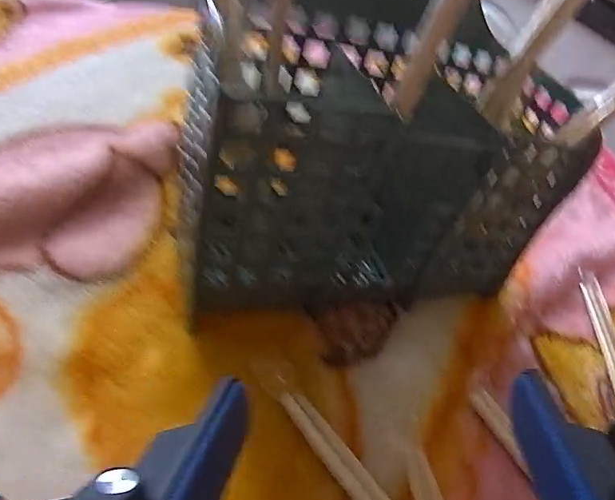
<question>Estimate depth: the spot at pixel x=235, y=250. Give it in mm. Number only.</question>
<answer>185</answer>
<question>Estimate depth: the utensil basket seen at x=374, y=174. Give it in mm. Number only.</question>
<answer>175</answer>
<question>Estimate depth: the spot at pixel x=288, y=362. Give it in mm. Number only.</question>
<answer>202</answer>
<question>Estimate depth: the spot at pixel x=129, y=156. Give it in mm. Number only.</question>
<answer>256</answer>
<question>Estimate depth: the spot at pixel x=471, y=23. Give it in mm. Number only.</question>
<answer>216</answer>
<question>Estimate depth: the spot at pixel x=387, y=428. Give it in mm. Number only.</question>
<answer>189</answer>
